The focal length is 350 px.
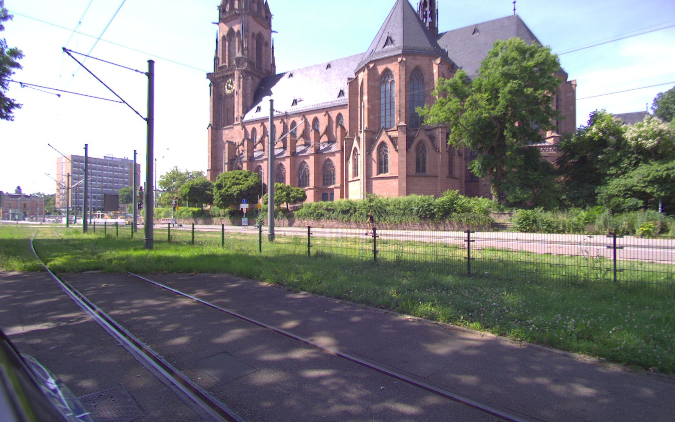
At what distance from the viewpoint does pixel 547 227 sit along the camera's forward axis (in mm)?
26960

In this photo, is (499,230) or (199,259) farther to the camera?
(499,230)

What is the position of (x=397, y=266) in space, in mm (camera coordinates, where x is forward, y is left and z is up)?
(9354, -1747, -1452)

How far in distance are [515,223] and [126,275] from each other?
28.1 metres

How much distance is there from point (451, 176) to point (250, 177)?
28.3m

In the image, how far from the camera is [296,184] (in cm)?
6169

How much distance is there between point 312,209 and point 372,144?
1098cm

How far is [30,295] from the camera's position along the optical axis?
22.3ft

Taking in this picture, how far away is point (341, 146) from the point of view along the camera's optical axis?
5682 cm

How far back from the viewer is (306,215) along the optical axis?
4228 cm

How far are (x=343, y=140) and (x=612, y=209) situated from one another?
124ft

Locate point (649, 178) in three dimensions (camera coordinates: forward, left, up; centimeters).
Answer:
(2444, -2208, 210)

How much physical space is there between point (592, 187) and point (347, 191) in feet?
87.3

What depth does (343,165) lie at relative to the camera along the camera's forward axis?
57073 millimetres

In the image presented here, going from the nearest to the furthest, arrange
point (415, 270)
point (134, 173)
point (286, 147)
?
point (415, 270), point (134, 173), point (286, 147)

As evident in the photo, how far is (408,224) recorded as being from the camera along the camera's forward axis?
33.2 m

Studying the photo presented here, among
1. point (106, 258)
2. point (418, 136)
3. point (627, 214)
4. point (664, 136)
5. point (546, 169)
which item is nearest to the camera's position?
point (106, 258)

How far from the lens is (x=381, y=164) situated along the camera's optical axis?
42.7 m

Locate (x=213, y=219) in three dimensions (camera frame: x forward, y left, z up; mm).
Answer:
(56019, 19003, -1529)

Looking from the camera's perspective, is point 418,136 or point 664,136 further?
point 418,136

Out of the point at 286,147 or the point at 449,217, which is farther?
the point at 286,147

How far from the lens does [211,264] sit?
33.4ft

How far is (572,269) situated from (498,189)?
28510 mm
